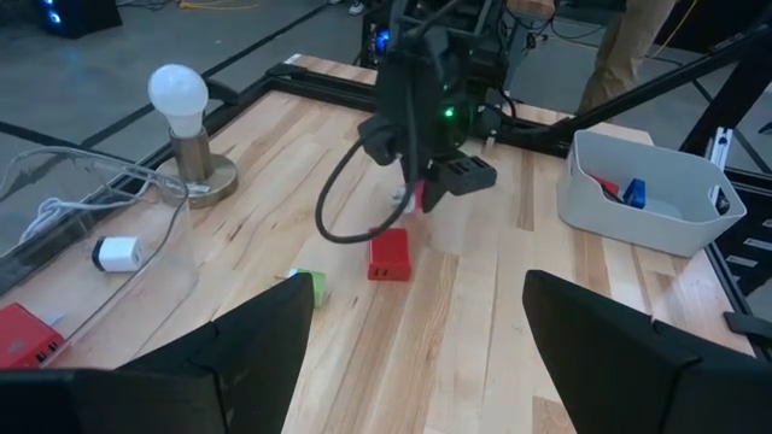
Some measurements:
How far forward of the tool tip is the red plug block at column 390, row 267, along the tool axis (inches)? 11.2 inches
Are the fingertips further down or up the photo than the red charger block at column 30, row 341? up
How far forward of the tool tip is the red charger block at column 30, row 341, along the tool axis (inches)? 6.3 inches
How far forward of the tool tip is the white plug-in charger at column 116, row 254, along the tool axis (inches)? 9.6 inches
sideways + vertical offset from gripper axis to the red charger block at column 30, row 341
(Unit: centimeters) left: 29.6 centimeters and down: 14.0 centimeters
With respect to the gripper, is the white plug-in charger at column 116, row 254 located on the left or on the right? left
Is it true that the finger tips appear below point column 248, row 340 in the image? no
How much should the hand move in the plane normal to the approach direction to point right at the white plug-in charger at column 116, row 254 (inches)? left: 10.9 inches and down: 4.1 inches
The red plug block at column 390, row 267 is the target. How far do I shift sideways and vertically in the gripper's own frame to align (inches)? left: 0.4 inches and down: 5.3 inches
